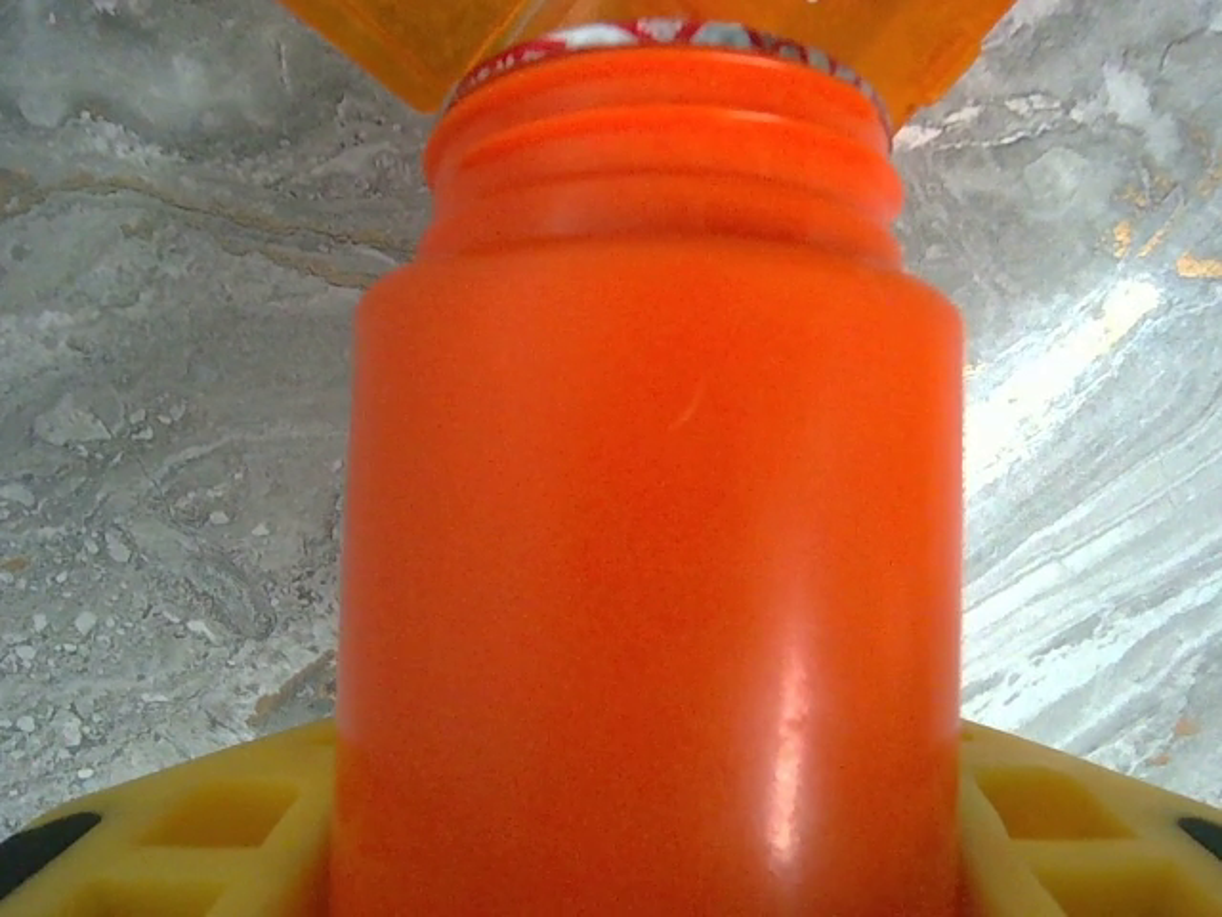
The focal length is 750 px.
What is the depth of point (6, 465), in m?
0.119
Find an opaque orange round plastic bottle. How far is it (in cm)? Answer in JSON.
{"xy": [652, 635], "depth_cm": 5.2}
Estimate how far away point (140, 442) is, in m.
0.118
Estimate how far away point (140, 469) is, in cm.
12.0
